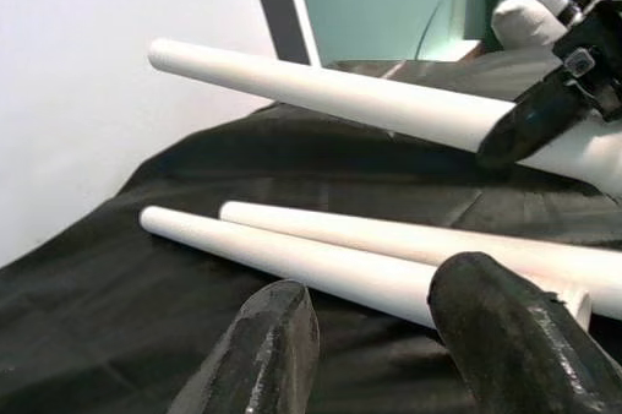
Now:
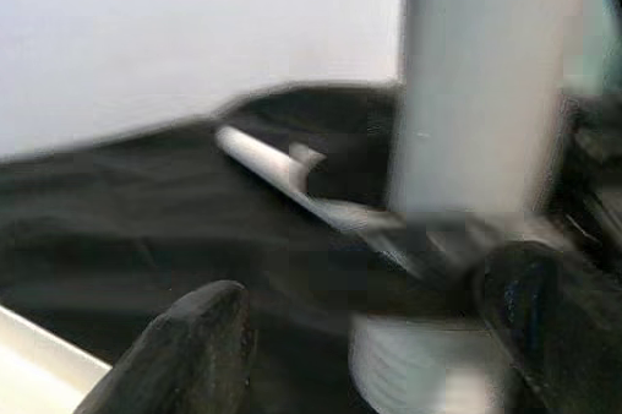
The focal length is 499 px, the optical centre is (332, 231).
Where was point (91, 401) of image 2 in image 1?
on the gripper
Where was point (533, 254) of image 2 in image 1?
on the gripper
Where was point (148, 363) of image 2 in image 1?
on the gripper
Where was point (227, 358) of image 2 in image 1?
on the gripper
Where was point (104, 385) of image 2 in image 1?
on the gripper
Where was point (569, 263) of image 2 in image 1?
on the gripper
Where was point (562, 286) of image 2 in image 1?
on the gripper
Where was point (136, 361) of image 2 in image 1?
on the gripper
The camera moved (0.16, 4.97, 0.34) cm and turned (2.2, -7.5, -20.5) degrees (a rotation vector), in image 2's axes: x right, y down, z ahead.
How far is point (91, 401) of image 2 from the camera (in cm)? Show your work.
Same point in image 1: it moves with the camera, so can't triangulate
Depth ~ 6.3 cm
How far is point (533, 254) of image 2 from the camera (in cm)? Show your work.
Same point in image 1: it moves with the camera, so can't triangulate
Depth ~ 8.7 cm
